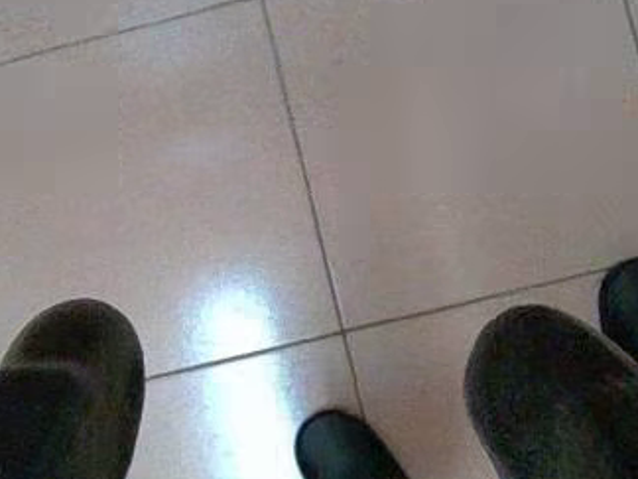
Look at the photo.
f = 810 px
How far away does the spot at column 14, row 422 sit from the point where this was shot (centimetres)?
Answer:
6.8 centimetres.
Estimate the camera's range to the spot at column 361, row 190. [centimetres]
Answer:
66.1 centimetres.
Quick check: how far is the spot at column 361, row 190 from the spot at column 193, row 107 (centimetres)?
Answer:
15.5 centimetres.
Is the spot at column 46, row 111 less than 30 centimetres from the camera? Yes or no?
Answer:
No.
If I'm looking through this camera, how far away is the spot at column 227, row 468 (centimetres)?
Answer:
64.3 centimetres.
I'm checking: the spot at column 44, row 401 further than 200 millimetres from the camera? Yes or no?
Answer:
No.
